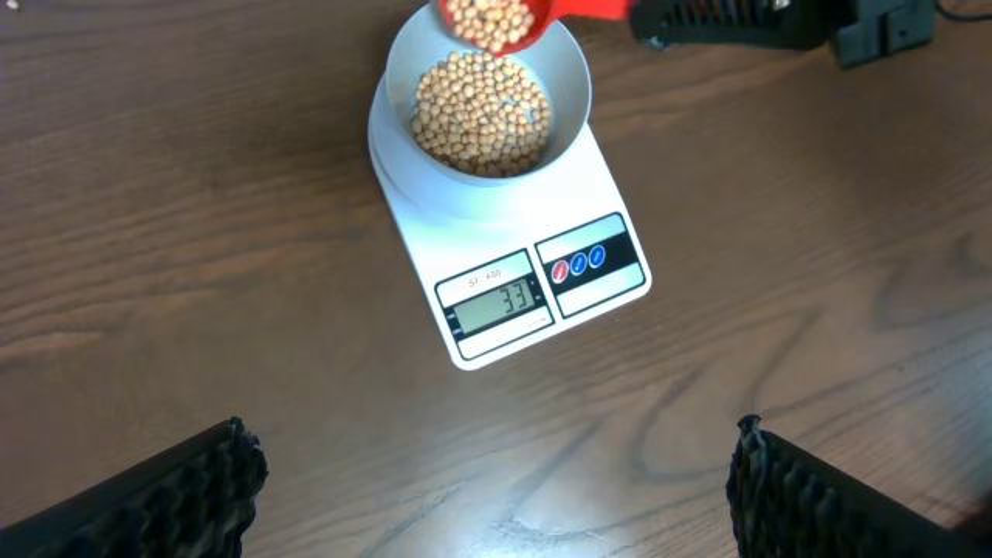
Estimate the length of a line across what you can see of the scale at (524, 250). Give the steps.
Real span ≈ 15.1 cm
Edges: (402, 234), (600, 152)
Span in the image = sqrt((600 - 402)^2 + (234 - 152)^2) = 214 px
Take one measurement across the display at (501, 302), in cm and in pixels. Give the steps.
Real span ≈ 5.1 cm
Edges: (459, 320), (529, 291)
Span in the image = sqrt((529 - 459)^2 + (320 - 291)^2) = 76 px
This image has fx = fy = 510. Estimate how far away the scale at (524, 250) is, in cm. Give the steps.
Depth = focal length * real span / span in the image = 510 * 15.1 / 214 = 36.0 cm
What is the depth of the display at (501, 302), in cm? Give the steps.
Depth = focal length * real span / span in the image = 510 * 5.1 / 76 = 34.2 cm
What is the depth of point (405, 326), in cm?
34.3
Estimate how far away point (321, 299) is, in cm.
33.8
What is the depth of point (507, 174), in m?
0.321
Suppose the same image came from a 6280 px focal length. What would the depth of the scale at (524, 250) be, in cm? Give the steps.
Depth = focal length * real span / span in the image = 6280 * 15.1 / 214 = 443.1 cm
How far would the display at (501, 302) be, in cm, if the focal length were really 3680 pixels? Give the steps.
Depth = focal length * real span / span in the image = 3680 * 5.1 / 76 = 246.9 cm
